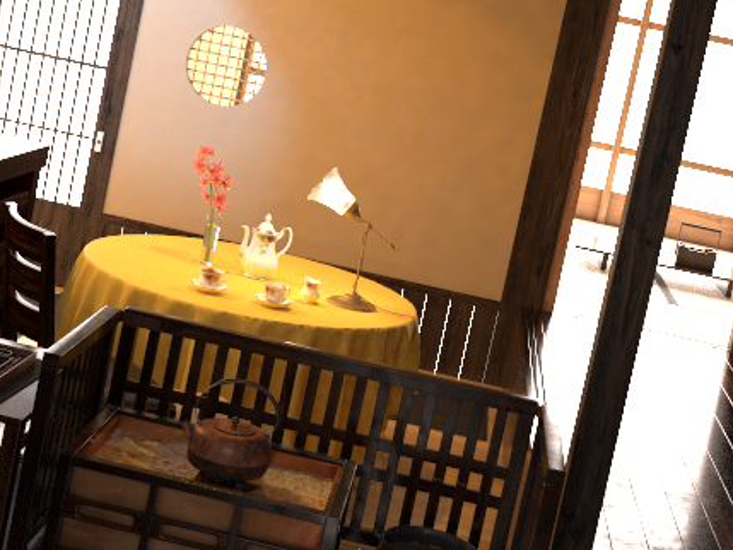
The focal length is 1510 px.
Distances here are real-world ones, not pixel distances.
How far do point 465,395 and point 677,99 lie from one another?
0.93 m

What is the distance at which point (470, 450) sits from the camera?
3.99 metres

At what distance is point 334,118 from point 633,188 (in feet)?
13.4

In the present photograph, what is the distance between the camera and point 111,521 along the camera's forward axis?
3472mm

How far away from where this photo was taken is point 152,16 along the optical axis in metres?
7.80

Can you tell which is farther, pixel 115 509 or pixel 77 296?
pixel 77 296

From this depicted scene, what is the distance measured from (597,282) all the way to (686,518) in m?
4.26

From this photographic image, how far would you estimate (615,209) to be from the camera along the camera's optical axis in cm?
1198

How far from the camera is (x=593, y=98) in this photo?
7677mm

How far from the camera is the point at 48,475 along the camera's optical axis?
3666 mm

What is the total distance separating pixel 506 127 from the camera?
7.74 meters

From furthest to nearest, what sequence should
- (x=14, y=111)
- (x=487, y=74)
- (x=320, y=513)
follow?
(x=14, y=111) > (x=487, y=74) > (x=320, y=513)

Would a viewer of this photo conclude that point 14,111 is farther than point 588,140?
Yes

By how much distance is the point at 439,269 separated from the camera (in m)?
7.90

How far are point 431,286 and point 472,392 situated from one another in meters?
3.97

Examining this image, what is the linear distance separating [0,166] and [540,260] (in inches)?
123

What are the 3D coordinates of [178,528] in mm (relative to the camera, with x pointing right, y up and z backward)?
(-420, -563, -3460)

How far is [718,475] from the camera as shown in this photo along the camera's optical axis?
552 centimetres

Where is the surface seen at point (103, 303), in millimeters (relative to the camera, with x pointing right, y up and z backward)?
(-944, -98, -5469)

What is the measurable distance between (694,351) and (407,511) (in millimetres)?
3979

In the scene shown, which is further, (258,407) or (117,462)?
(258,407)

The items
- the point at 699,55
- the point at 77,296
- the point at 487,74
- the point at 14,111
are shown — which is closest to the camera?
the point at 699,55

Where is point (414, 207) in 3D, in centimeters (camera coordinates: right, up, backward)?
(25, 35, -786)
